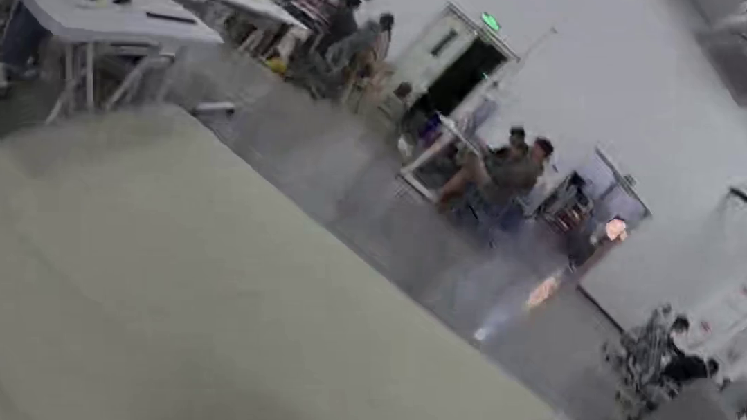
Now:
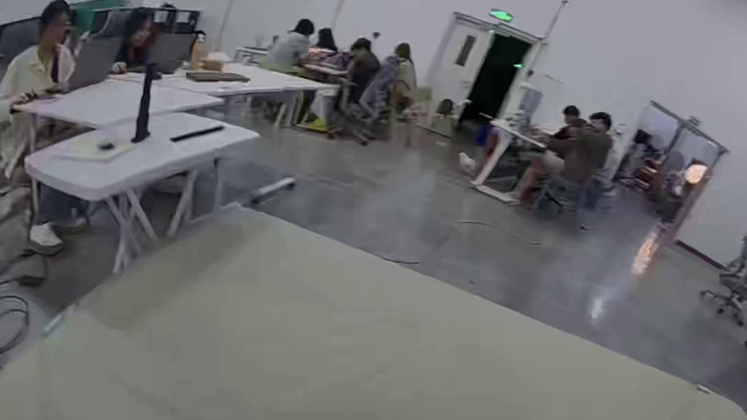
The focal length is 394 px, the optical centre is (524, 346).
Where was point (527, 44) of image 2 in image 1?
[502, 57]
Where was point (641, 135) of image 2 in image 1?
[575, 178]
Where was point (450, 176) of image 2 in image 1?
[384, 155]
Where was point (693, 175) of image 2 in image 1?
[612, 229]
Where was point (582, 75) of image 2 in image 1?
[543, 102]
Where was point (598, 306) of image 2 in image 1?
[487, 322]
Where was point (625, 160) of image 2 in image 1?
[553, 196]
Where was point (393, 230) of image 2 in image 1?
[310, 187]
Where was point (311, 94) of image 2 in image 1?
[284, 29]
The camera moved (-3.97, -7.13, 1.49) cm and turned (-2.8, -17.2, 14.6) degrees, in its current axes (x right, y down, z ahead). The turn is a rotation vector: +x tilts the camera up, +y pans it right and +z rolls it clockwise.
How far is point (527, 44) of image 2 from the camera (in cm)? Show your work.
In image 1: (502, 57)
Lens distortion: too large to triangulate
Depth by eye ≈ 517.2 cm
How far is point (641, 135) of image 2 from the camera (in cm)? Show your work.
In image 1: (575, 178)
Lens distortion: too large to triangulate
Depth by eye ≈ 623.4 cm
